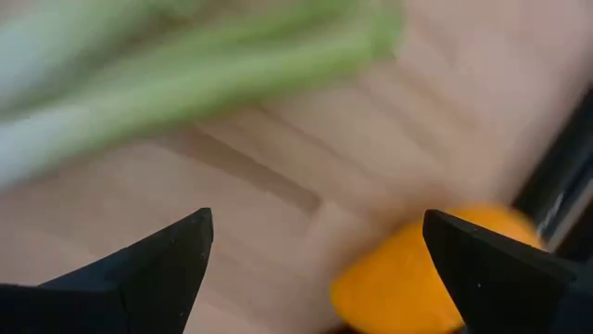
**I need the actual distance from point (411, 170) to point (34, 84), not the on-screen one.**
20.6 cm.

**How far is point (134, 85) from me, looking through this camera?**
14.6 cm.

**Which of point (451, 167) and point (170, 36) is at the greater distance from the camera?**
Point (451, 167).

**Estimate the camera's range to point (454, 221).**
9.3 cm.

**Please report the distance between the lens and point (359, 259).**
20.0 cm.

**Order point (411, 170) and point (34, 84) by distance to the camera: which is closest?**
Point (34, 84).

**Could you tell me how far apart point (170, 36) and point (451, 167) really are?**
18.7 cm.

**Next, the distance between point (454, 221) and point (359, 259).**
11.6 cm.

